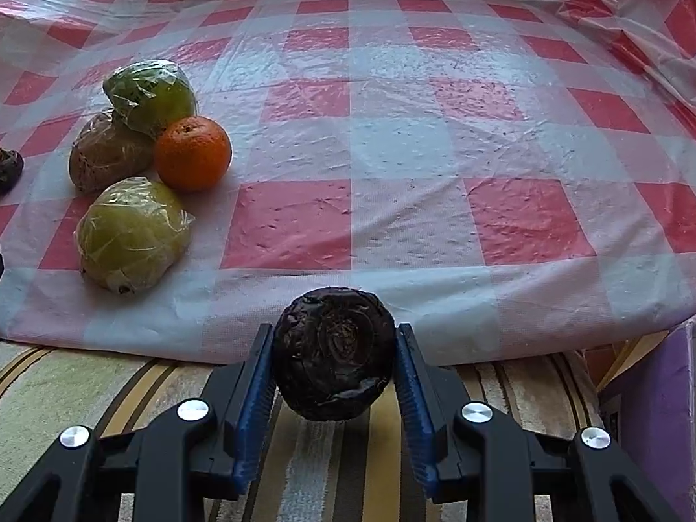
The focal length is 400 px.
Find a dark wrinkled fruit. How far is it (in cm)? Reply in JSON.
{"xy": [334, 336], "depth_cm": 10.7}
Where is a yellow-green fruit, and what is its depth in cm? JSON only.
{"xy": [136, 231], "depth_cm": 15.6}
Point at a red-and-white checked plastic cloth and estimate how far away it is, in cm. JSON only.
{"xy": [460, 90], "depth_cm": 25.2}
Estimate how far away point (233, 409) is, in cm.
7.9
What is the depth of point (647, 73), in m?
0.274
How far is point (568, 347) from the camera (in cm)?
13.9
